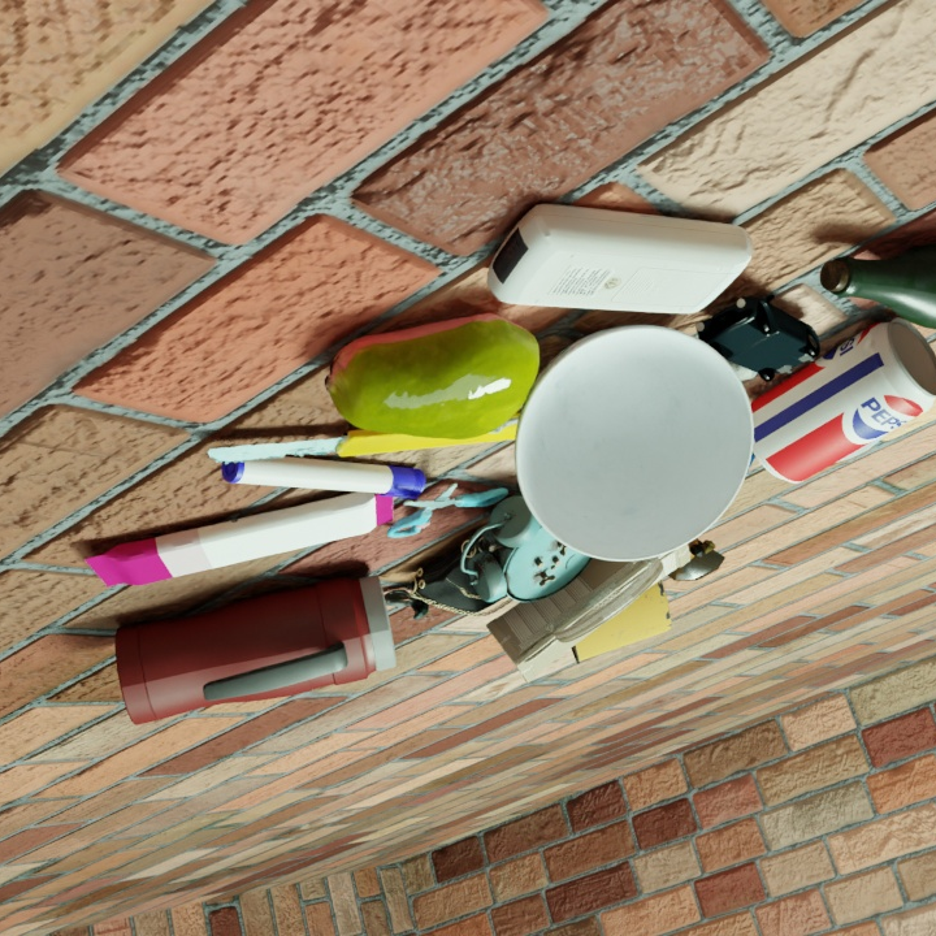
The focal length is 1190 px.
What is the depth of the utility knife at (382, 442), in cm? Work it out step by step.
Opposite edges: (208, 455), (518, 430)
True size across the line of sight ≈ 19.1 cm
Size in pixels = sqrt((518 - 208)^2 + (455 - 430)^2) = 311 px
Distance = focal length * true size / size in pixels = 1190 * 19.1 / 311 = 73.1 cm
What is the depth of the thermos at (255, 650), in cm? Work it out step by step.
Opposite edges: (119, 680), (389, 620)
True size across the line of sight ≈ 21.5 cm
Size in pixels = sqrt((389 - 119)^2 + (680 - 620)^2) = 277 px
Distance = focal length * true size / size in pixels = 1190 * 21.5 / 277 = 92.4 cm
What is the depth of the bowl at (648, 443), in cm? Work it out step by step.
Opposite edges: (514, 446), (753, 446)
True size across the line of sight ≈ 14.5 cm
Size in pixels = 753 - 514 = 239 px
Distance = focal length * true size / size in pixels = 1190 * 14.5 / 239 = 72.2 cm
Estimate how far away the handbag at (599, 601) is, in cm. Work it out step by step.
Opposite edges: (487, 627), (691, 551)
True size across the line of sight ≈ 17.2 cm
Size in pixels = sqrt((691 - 487)^2 + (627 - 551)^2) = 218 px
Distance = focal length * true size / size in pixels = 1190 * 17.2 / 218 = 93.9 cm
